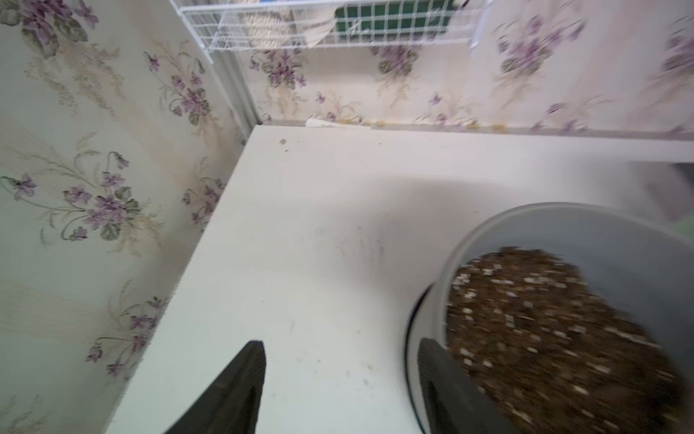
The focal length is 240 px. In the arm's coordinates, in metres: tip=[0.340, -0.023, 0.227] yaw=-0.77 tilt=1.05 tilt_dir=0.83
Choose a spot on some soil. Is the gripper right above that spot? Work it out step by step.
Soil: pixel (572, 369)
Where the gripper would land: (356, 374)
Gap right in the image ~ 0.165 m
Gap up in the image ~ -0.002 m
Image right, in the arm's axes = (cos(yaw), sin(yaw)) = (cos(-0.77), sin(-0.77)) = (0.718, -0.696)
Image up, in the arm's axes = (-sin(yaw), cos(yaw)) = (0.696, 0.718)
Move = gap right * image right + gap up * image up = 0.165 * (0.718, -0.696) + (-0.002) * (0.696, 0.718) = (0.117, -0.116) m
New position = tip + move = (0.340, -0.023) + (0.117, -0.116) = (0.457, -0.139) m
Distance to move = sqrt(0.117**2 + (-0.116)**2) = 0.165 m
Lined up (within 0.02 m)? 0.165 >= 0.02, so no
